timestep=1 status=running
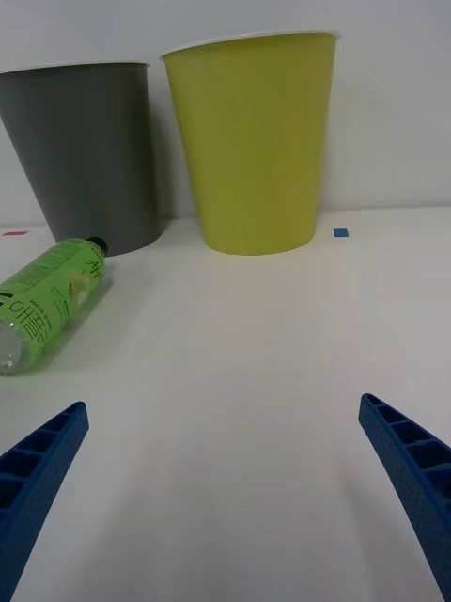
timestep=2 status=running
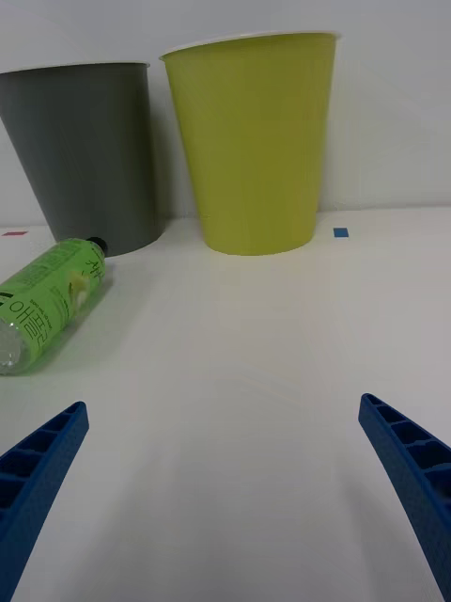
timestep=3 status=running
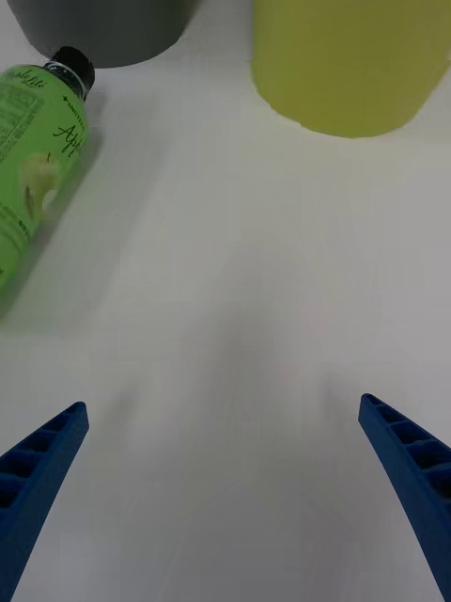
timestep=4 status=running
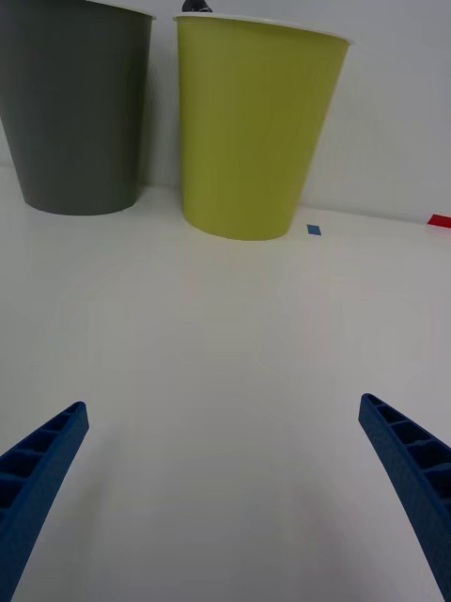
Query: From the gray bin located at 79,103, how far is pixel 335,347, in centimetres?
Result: Close to 37.5 cm.
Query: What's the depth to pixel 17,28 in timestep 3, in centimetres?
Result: 34.0 cm, roughly.
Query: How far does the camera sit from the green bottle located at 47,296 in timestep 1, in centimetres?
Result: The camera is 30.8 cm from the green bottle located at 47,296 in timestep 1.
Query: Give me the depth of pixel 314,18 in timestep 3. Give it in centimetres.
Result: Pixel 314,18 in timestep 3 sits about 22.8 cm away.
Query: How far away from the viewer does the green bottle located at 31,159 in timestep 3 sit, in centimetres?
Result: Around 21.4 cm.
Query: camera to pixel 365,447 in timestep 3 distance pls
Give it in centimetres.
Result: It's 20.2 cm away.
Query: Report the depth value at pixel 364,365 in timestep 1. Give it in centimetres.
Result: About 27.0 cm from the camera.
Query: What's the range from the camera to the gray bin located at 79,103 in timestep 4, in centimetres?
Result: I'd estimate 40.6 cm.
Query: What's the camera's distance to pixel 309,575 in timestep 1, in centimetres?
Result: Close to 15.7 cm.
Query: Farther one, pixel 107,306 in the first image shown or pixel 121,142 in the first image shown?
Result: I'd go with pixel 121,142 in the first image shown.
